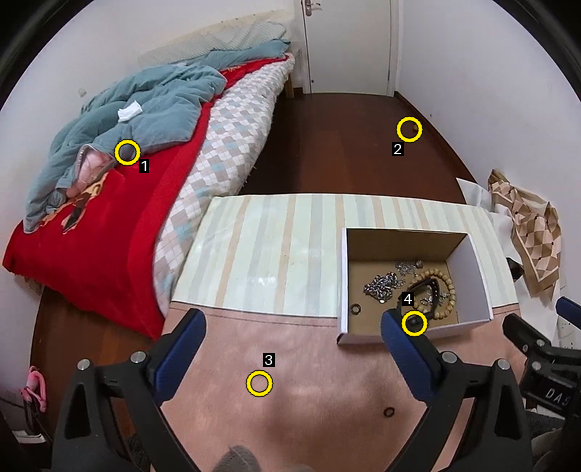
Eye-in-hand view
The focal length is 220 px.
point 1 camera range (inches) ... 18.7
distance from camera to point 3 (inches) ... 8.9
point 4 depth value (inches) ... 8.6
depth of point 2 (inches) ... 52.5
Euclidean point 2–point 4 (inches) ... 64.9
